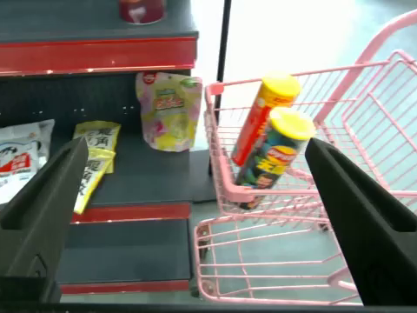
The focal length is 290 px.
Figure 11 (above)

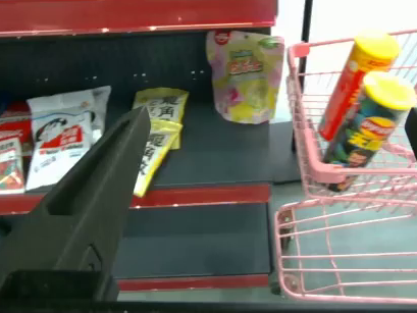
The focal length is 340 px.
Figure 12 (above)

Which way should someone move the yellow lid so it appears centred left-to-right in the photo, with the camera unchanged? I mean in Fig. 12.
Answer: left
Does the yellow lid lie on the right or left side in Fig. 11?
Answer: right
